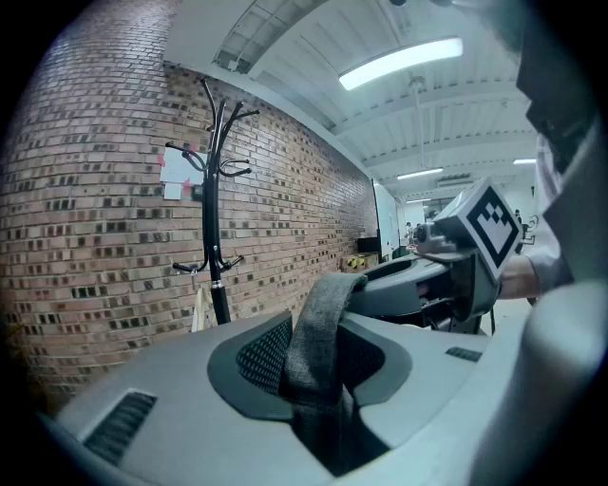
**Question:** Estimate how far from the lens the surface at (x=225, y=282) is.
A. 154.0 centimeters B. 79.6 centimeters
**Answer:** B.

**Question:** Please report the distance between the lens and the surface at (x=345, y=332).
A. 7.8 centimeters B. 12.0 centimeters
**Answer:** A.

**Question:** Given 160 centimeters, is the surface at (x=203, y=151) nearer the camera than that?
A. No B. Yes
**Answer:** B.

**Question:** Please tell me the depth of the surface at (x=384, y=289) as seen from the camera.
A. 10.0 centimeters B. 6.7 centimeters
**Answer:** A.

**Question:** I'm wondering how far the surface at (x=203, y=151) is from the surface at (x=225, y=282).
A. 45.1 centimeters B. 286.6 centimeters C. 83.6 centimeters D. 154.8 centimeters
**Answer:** C.

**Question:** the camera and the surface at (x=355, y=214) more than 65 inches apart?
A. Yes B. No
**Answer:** A.

